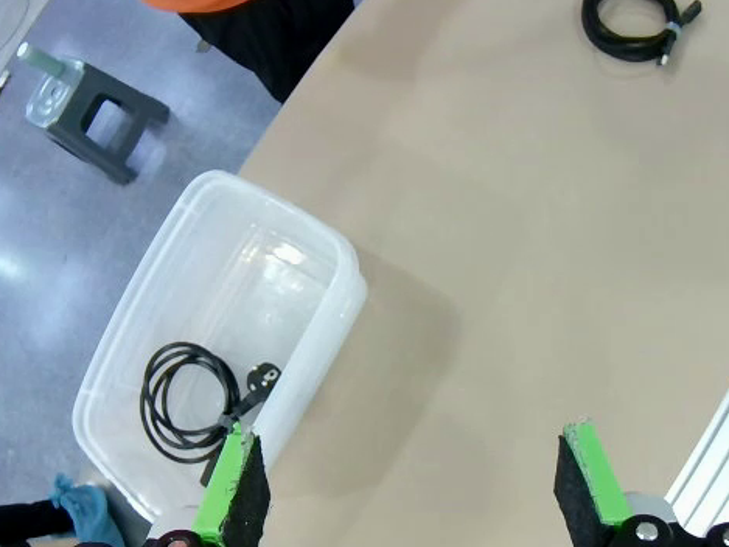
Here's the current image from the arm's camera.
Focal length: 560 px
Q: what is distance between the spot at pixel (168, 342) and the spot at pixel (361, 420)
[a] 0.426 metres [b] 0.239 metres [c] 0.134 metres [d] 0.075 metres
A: [b] 0.239 metres
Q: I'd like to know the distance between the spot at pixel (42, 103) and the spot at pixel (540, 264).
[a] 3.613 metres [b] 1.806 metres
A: [b] 1.806 metres
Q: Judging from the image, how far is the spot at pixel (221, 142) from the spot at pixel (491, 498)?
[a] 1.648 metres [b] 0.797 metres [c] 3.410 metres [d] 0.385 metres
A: [a] 1.648 metres
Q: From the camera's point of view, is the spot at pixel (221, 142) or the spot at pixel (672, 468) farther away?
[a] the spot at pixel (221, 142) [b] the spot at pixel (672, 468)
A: [a] the spot at pixel (221, 142)
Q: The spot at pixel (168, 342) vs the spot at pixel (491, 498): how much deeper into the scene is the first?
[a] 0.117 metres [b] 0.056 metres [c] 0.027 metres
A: [a] 0.117 metres
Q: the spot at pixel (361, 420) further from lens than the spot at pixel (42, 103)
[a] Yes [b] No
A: [b] No
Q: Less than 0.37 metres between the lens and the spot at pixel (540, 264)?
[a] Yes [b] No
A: [b] No
